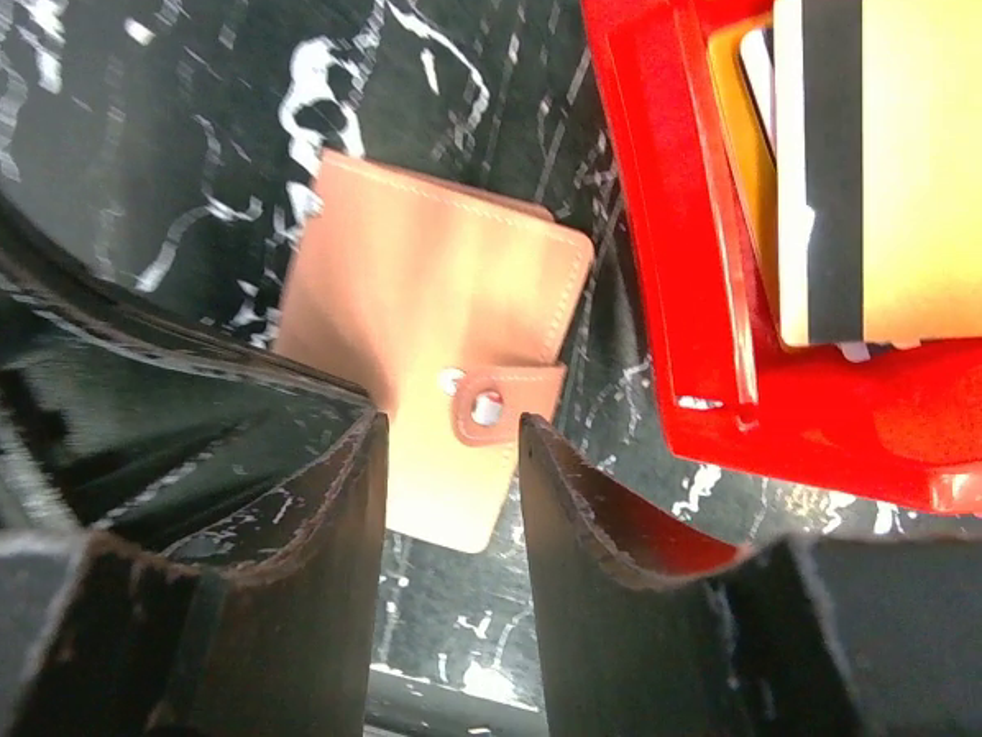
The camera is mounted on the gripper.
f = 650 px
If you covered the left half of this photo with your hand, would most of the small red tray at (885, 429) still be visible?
yes
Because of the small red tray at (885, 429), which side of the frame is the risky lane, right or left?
right
